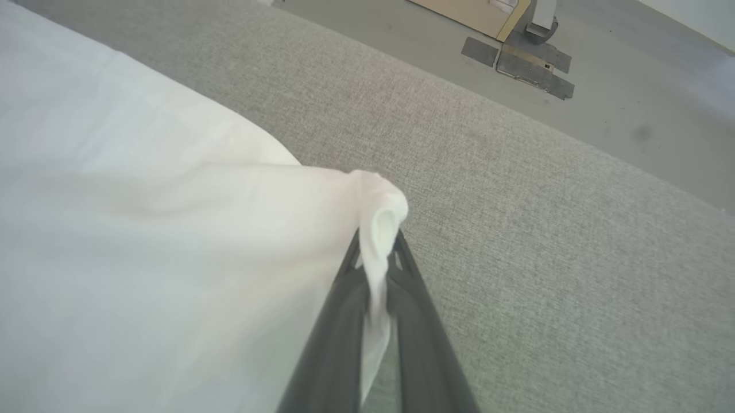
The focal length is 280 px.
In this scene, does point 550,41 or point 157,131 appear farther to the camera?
point 550,41

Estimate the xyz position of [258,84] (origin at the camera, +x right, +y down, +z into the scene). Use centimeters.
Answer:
(-5.4, -6.0, 13.9)

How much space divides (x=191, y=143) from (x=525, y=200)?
0.510 ft

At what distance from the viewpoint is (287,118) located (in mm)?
134

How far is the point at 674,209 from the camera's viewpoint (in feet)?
0.500

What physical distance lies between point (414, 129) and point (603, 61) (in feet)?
2.238

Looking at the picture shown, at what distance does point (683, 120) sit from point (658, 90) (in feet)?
0.263

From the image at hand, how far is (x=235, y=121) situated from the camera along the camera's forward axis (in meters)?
0.129

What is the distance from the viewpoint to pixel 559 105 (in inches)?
20.96

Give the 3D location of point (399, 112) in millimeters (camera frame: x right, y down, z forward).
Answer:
(16, -48, 146)

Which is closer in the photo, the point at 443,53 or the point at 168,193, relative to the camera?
the point at 168,193

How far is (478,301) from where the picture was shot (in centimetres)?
11.9

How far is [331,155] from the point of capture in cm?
13.0

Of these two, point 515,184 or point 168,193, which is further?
point 515,184

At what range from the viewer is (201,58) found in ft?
0.460

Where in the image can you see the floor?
(602, 69)

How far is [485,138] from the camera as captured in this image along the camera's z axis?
0.486ft

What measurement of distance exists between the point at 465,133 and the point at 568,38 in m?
0.643
